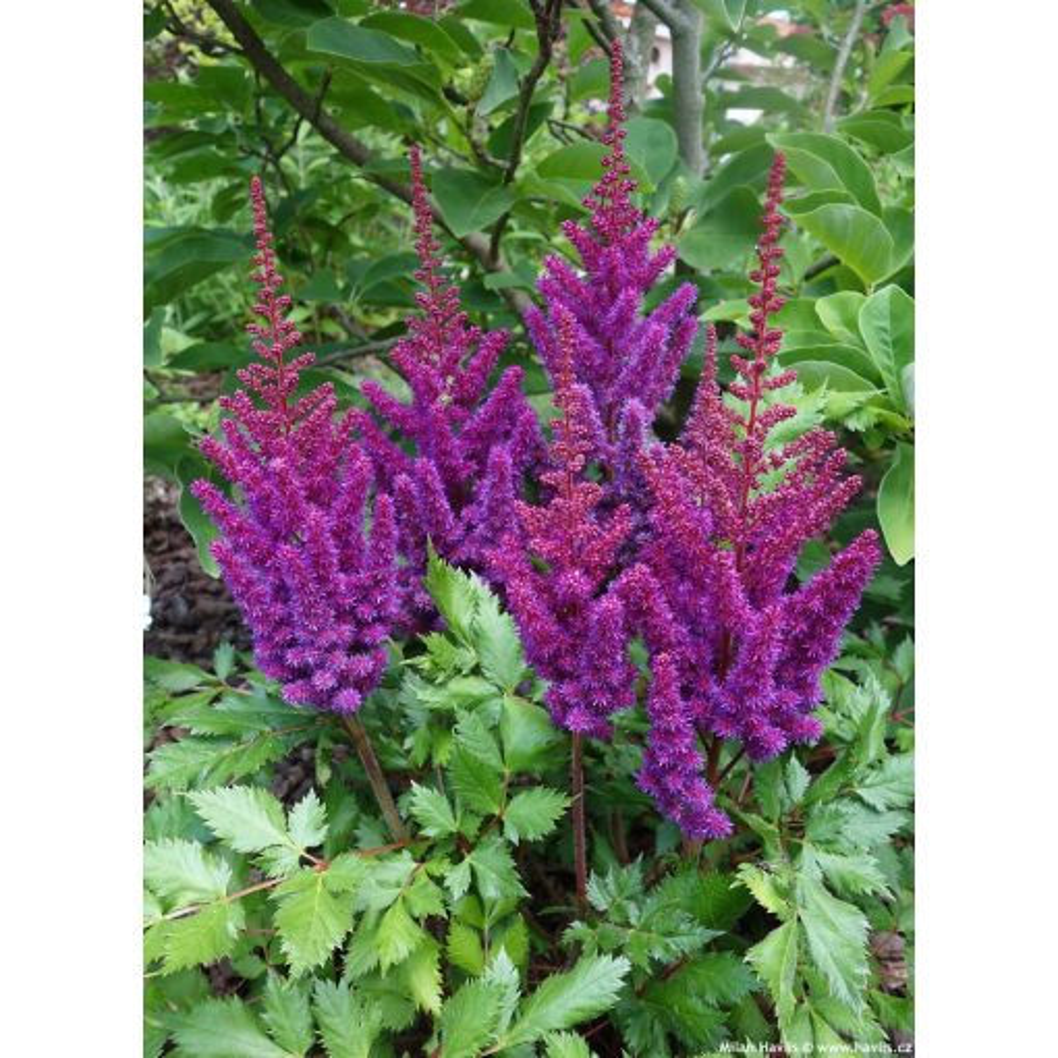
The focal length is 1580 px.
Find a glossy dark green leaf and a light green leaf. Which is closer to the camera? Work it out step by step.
Glossy dark green leaf: at (853, 239), depth ≈ 90.1 cm
Light green leaf: at (834, 940), depth ≈ 66.2 cm
Depths: 66.2 < 90.1
Closer to the camera: light green leaf
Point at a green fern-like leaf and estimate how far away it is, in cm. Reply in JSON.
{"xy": [569, 998], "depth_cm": 67.9}
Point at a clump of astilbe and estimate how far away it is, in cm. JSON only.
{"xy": [747, 546], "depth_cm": 69.6}
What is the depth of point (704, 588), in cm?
67.2
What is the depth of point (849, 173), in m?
0.97
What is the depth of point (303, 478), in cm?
70.0
